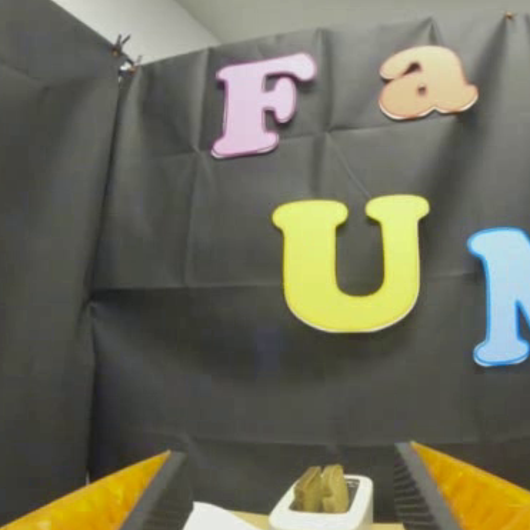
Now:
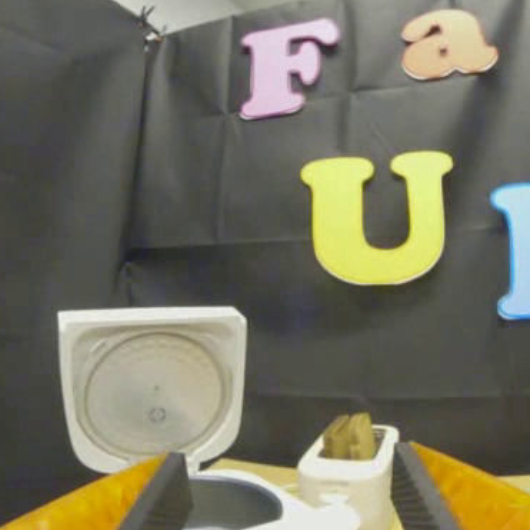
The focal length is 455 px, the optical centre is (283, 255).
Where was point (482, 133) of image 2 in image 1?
[459, 175]
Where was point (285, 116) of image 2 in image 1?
[258, 155]
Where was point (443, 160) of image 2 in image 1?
[419, 204]
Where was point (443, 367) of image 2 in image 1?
[417, 415]
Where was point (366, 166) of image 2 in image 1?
[340, 209]
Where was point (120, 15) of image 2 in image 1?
[95, 42]
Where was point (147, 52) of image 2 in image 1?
[121, 82]
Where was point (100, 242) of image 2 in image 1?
[64, 279]
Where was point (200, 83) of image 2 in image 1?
[173, 117]
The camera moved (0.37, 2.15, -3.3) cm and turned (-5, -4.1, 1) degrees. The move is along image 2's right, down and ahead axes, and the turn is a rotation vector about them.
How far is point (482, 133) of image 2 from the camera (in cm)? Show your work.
Same point in image 1: (459, 175)
Lens distortion: too large to triangulate
Depth ≈ 95.7 cm
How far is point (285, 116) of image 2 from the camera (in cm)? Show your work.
Same point in image 1: (258, 155)
Lens distortion: too large to triangulate
Depth ≈ 117.6 cm
